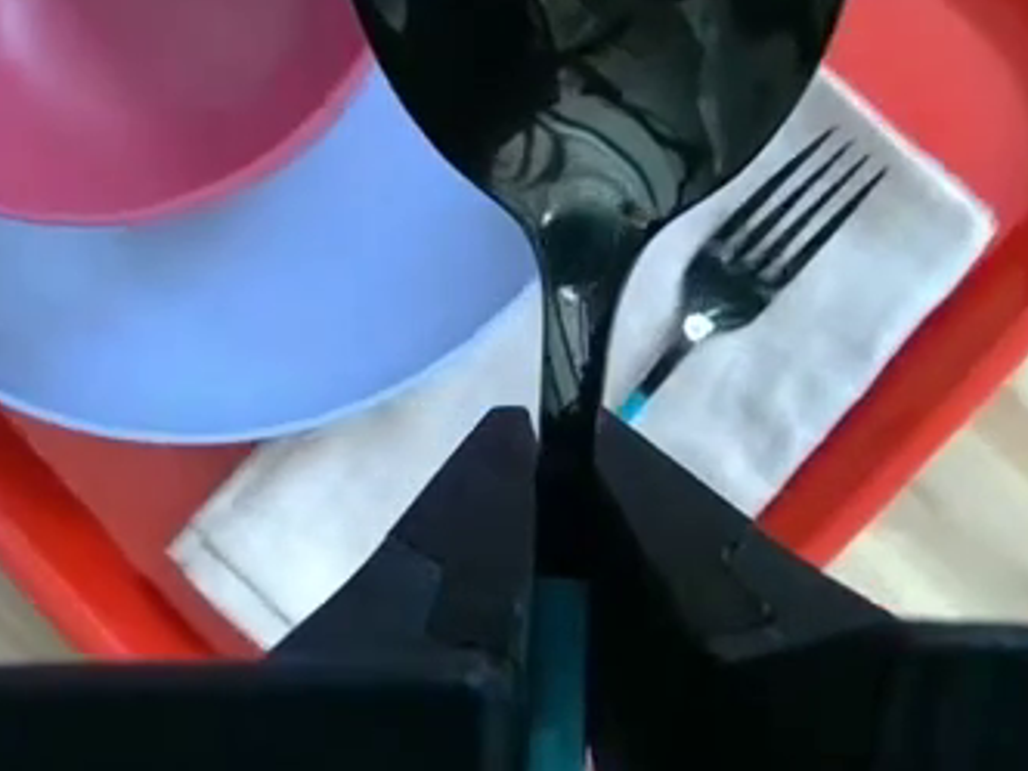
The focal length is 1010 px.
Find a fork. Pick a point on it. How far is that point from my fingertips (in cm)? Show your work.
Where the fingertips would meet: at (540, 445), depth ≈ 10.9 cm
Fork: at (766, 243), depth ≈ 30.0 cm
Ahead = object depth − fingertip depth = 30.0 − 10.9 = 19.1 cm
Right of the fingertips ≈ 8.6 cm
Down from the fingertips ≈ -2.8 cm
Distance = √(ahead² + right² + down²) = √(19.1² + 8.6² + (-2.8)²) = 21.1 cm
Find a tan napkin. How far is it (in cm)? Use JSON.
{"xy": [283, 534], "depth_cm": 29.0}
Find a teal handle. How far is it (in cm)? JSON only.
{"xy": [558, 645], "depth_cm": 9.0}
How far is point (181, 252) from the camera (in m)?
0.307
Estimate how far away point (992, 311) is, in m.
0.292
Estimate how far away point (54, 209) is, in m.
0.232
